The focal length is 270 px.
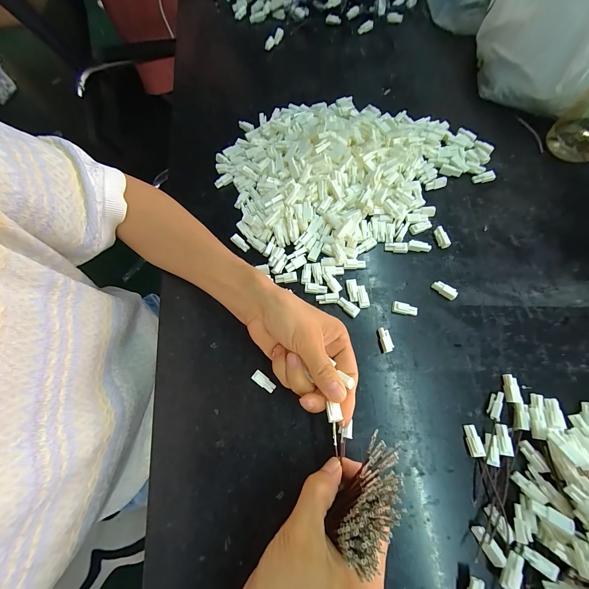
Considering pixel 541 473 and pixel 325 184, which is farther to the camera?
pixel 325 184

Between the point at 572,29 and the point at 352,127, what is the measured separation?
0.830ft

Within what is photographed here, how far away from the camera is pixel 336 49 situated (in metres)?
0.464

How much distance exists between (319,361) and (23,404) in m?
0.209

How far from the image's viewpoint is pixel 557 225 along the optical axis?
1.035 feet

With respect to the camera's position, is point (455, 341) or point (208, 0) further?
point (208, 0)

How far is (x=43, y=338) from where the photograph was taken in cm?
20.0

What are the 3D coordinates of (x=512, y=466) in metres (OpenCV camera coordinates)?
(0.192, 0.152, 0.235)

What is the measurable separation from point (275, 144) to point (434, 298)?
0.280 m

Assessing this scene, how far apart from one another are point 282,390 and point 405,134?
1.164ft

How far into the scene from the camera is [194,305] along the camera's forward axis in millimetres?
301

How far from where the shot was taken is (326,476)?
0.187 m

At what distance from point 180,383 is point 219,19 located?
0.741 m

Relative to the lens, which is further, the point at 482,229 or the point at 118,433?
the point at 482,229

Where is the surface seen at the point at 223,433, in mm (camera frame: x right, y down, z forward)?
(-69, 134, 256)

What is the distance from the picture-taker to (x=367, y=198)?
317mm

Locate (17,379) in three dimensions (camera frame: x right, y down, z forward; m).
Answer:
(-0.187, 0.057, 0.179)

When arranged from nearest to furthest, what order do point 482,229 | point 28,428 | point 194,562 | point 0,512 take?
point 0,512 < point 28,428 < point 194,562 < point 482,229

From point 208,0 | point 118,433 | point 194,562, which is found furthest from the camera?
point 208,0

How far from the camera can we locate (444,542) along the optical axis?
0.220 meters

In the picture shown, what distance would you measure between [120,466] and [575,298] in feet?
1.671

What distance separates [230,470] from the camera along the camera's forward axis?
0.803 ft

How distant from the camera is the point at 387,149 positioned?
0.346 meters
